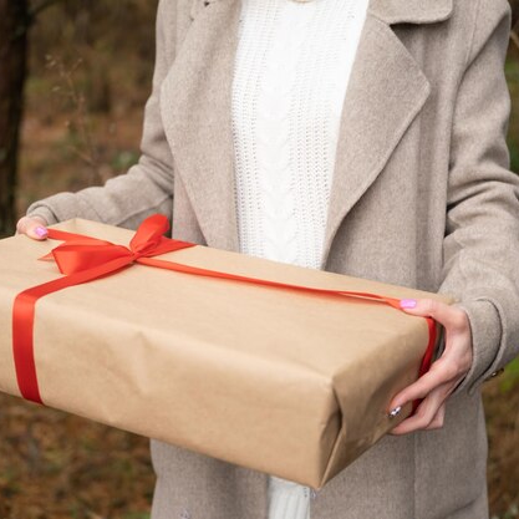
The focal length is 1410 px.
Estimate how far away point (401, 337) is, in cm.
129.7
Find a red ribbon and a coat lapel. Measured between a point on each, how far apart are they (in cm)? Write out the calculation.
Red ribbon: at (116, 259), depth ~ 146.9 cm
Coat lapel: at (374, 117), depth ~ 150.3 cm
Difference in the image plane ~ 31.2 cm
Depth difference = 150.3 - 146.9 = 3.4 cm
Straight-line distance = sqrt(difference in the image plane**2 + depth difference**2) = sqrt(31.2**2 + 3.4**2) = 31.4 cm
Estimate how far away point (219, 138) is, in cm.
160.2
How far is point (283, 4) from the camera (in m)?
1.622
